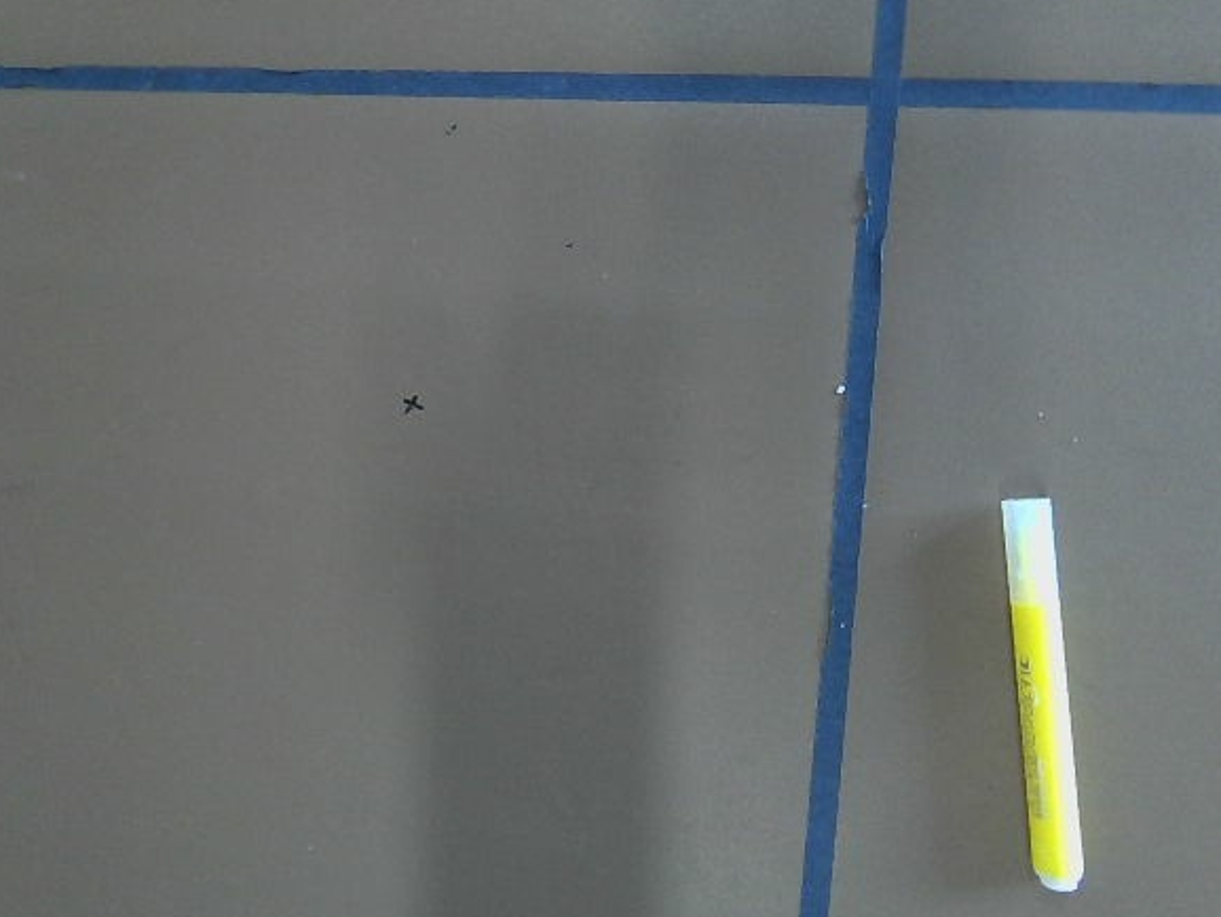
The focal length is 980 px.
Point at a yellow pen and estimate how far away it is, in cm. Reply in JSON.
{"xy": [1029, 522], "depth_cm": 33.6}
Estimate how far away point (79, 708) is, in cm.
39.8
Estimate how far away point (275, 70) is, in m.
0.387
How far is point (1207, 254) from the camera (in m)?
0.333
